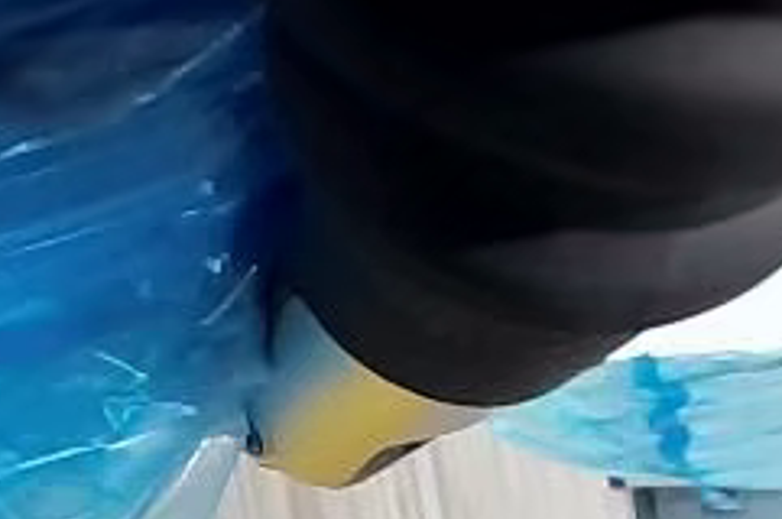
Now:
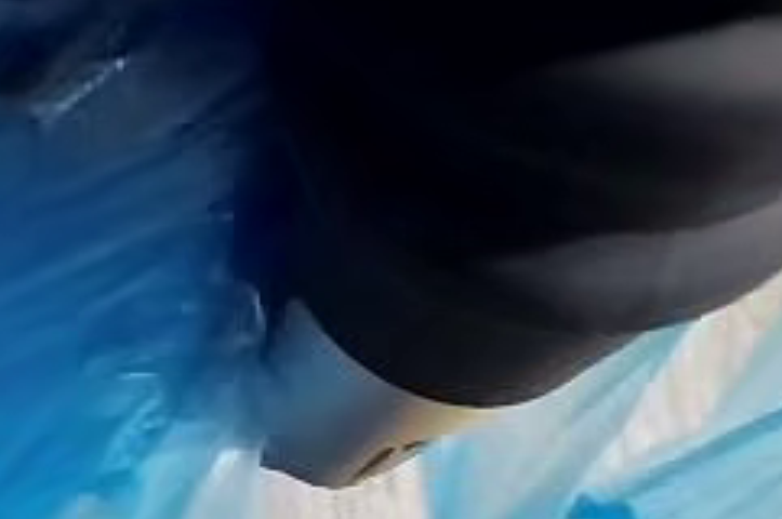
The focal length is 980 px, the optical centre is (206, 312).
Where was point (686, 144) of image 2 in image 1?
on the gripper
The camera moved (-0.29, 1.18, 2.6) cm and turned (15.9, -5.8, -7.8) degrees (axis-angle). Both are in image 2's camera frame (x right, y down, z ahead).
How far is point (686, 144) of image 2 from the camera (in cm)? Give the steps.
Same point in image 1: it moves with the camera, so can't triangulate
Depth by eye ≈ 6.8 cm
